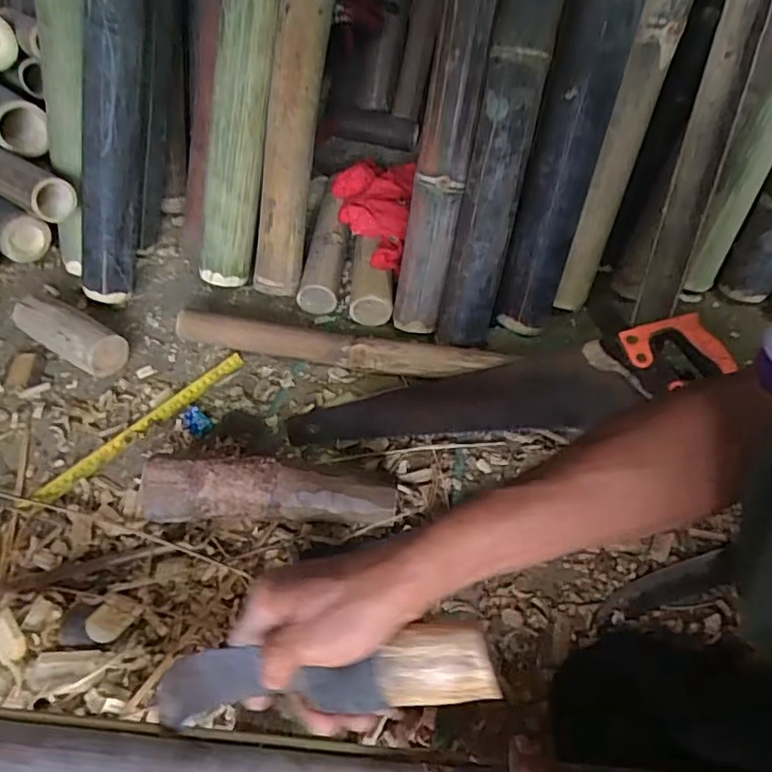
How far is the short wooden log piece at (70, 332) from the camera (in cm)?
76.5
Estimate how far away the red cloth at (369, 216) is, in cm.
86.8
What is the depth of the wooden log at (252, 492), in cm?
59.7
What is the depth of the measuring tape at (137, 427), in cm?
70.2
